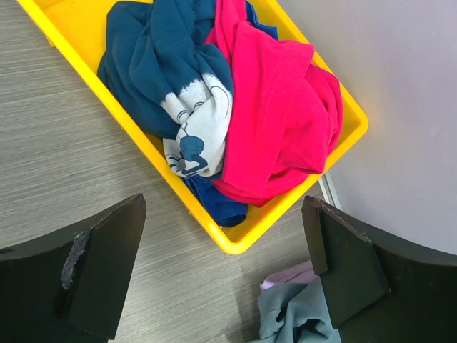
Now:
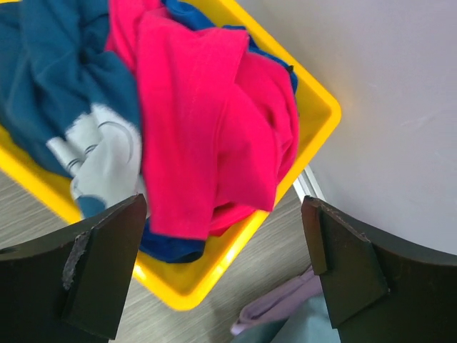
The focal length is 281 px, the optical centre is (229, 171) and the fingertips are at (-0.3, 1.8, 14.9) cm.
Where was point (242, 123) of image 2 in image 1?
[308, 106]
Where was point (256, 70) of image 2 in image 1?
[317, 74]
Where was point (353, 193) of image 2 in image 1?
[367, 197]
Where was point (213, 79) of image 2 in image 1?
[290, 73]
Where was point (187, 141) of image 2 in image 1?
[265, 113]
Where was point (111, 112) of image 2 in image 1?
[218, 81]
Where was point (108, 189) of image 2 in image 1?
[209, 133]
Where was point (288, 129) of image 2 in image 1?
[336, 120]
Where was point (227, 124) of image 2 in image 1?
[296, 106]
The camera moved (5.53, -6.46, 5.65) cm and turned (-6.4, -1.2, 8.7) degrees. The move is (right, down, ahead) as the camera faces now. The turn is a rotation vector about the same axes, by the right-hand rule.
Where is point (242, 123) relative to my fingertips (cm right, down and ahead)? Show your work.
Same point in image 1: (308, 106)
Lens distortion: small
Corrected for the turn = (308, 106) rotated by (6.4, 1.2, -8.7) degrees = (304, 59)
Disparity in y = 59 - 123 = -64 px
Pixels from centre = 59 - 171 = -112 px
Depth = (focal length * move down - pixels from centre * move ahead) / disparity = (281 * (-6.46) - (-112) * 5.65) / (-64) = (-1815.26 - (-632.8)) / (-64) = -1182.46 / (-64) = 18.5 cm
Right of the camera = (x - centre x) * depth / focal length = (242 - 229) * 18.5 / 281 = 0.9 cm
Down from the camera = (y - centre y) * depth / focal length = (123 - 171) * 18.5 / 281 = -3.2 cm
From the fingertips = (right, down, depth) - fingertips = (0.9, -3.2, 18.5) - (-0.3, 1.8, 14.9) = (1.2, -5.0, 3.6) cm
Would closing now pinch that exact spot? no
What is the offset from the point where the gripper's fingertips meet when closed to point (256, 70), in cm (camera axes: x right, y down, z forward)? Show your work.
Same point in image 1: (317, 74)
Lens distortion: small
Corrected for the turn = (317, 74) rotated by (6.4, 1.2, -8.7) degrees = (309, 23)
Disparity in x = 309 - 256 = 53 px
Pixels from centre = 309 - 229 = 80 px
Depth = (focal length * move right - pixels from centre * move ahead) / disparity = (281 * 5.53 - 80 * 5.65) / 53 = (1553.93 - 452) / 53 = 1101.93 / 53 = 20.8 cm
Right of the camera = (x - centre x) * depth / focal length = (256 - 229) * 20.8 / 281 = 2.0 cm
Down from the camera = (y - centre y) * depth / focal length = (70 - 171) * 20.8 / 281 = -7.5 cm
From the fingertips = (right, down, depth) - fingertips = (2.0, -7.5, 20.8) - (-0.3, 1.8, 14.9) = (2.3, -9.3, 5.9) cm
Would closing now pinch that exact spot? no
